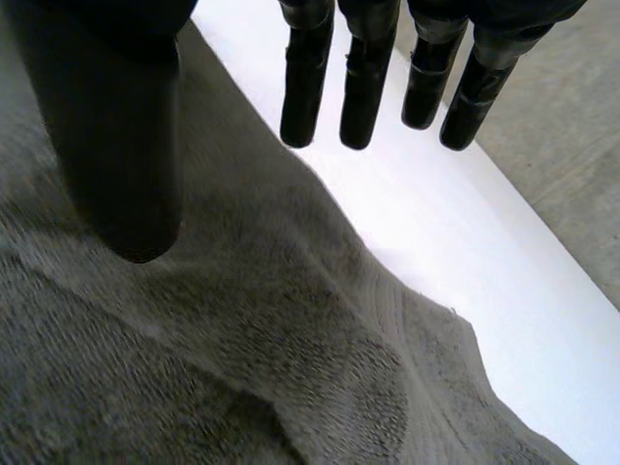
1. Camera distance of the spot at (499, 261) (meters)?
Depth: 0.410 m.
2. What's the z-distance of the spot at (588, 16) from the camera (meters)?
It's 0.549 m away.
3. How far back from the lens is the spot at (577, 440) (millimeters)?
Somewhere near 296 mm.
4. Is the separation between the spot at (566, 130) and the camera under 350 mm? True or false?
False.
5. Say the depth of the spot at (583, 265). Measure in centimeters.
I'd say 52.9 cm.
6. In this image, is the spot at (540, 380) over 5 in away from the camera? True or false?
True.
